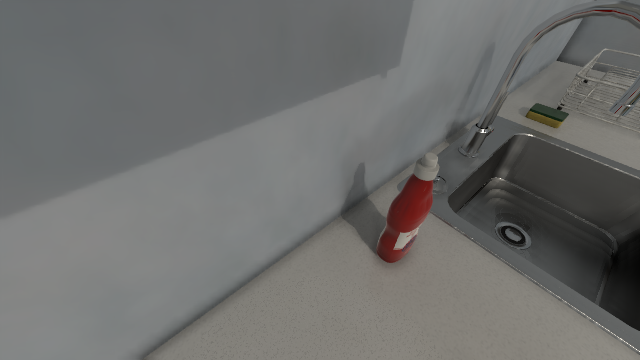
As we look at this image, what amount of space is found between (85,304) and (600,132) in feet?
4.118

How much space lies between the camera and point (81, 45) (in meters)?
0.153

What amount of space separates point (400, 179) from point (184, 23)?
541 millimetres

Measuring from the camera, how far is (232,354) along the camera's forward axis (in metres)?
0.359

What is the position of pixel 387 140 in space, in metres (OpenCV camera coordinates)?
(0.132, -0.077, 0.496)

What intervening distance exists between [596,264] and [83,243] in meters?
1.026

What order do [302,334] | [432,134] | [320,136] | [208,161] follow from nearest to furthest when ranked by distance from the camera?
1. [208,161]
2. [320,136]
3. [302,334]
4. [432,134]

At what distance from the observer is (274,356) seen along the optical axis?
0.358 meters

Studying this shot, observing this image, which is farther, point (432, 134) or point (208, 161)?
point (432, 134)

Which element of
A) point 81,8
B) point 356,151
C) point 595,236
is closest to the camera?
point 81,8

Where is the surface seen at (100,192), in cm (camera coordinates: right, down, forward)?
(-17.7, 1.0, 20.4)

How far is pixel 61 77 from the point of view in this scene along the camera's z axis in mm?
155

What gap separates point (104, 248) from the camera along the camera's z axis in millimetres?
232

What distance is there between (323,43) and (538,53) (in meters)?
1.086

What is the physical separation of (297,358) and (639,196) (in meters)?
0.921

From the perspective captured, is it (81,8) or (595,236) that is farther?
(595,236)

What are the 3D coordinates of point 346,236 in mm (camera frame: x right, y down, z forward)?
(53, 112, 502)

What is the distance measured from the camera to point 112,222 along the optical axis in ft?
0.734

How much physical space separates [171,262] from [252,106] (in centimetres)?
20.4

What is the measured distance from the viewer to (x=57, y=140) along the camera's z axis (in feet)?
0.555

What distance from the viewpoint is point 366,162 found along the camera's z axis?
48.7 centimetres

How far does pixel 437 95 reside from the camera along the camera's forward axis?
1.763ft

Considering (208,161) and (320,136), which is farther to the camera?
(320,136)
